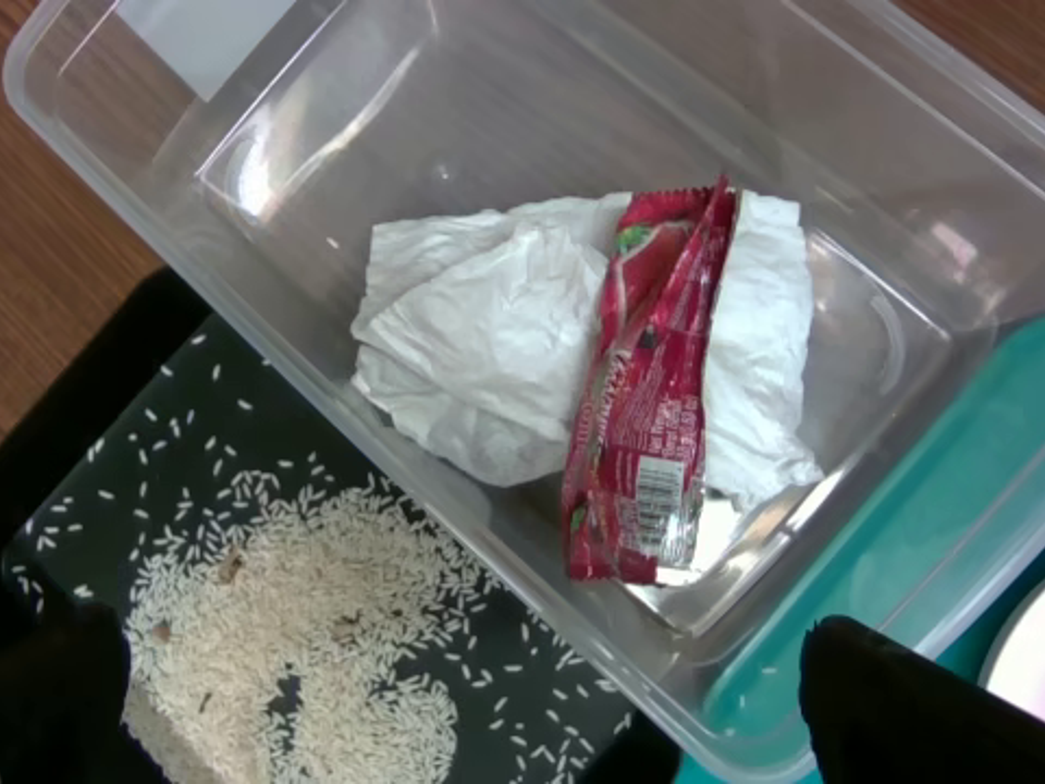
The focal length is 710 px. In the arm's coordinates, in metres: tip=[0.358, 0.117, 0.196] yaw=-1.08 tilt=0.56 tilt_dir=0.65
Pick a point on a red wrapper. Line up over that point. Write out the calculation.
Red wrapper: at (632, 471)
Spot straight below the gripper: (500, 552)
Gap right in the picture ≈ 0.042 m
Gap up in the picture ≈ 0.023 m
Picture right, in the arm's axes = (cos(yaw), sin(yaw)) = (cos(-1.08), sin(-1.08)) = (0.471, -0.882)
Picture up, in the arm's axes = (-sin(yaw), cos(yaw)) = (0.882, 0.471)
Move = gap right × picture right + gap up × picture up = 0.042 × (0.471, -0.882) + 0.023 × (0.882, 0.471) = (0.040, -0.026) m
New position = tip + move = (0.358, 0.117) + (0.040, -0.026) = (0.398, 0.091) m
Distance to move = √(0.040² + (-0.026)²) = 0.048 m
Lined up before the move (within 0.02 m)? 0.048 ≥ 0.02, so no
